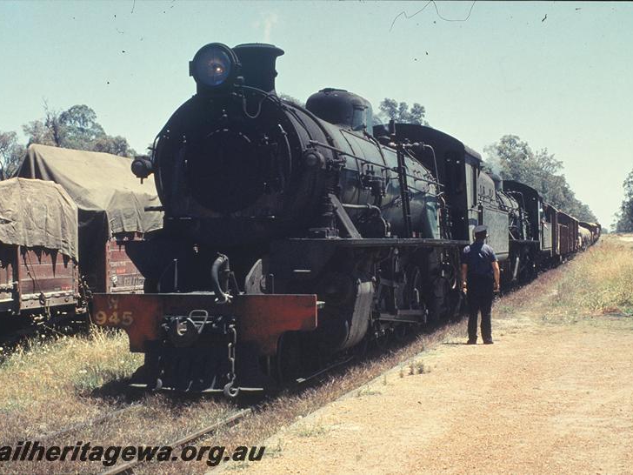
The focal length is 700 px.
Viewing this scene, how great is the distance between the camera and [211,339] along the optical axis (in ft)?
23.6

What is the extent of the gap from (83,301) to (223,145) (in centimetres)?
552

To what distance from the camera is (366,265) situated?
8470 mm

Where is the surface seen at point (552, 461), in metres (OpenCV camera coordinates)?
(1.71, 1.62, 5.05)

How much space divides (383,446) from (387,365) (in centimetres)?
348

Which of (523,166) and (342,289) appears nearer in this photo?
(342,289)

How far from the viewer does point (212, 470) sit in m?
5.06

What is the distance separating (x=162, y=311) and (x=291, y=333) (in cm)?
151

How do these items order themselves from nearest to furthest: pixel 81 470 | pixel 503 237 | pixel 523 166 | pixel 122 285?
pixel 81 470, pixel 122 285, pixel 503 237, pixel 523 166

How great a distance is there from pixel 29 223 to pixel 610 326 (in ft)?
32.8

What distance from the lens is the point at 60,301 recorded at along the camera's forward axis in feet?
36.4

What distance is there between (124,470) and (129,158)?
12.0 m

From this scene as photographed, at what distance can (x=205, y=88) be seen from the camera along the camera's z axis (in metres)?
7.89

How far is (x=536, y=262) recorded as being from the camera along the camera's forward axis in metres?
25.9

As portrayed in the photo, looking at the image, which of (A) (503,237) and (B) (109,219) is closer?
(B) (109,219)

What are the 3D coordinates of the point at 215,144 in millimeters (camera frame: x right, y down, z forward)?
(-1140, -1043, 7913)

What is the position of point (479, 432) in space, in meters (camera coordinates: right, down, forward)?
(1.37, 1.63, 5.86)

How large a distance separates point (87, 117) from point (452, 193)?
237ft

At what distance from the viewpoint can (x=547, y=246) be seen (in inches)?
1100

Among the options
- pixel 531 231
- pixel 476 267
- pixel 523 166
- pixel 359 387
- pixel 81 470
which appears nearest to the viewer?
pixel 81 470

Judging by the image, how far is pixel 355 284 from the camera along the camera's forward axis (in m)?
7.81

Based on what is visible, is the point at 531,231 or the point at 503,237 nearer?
the point at 503,237

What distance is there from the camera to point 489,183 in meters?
16.6
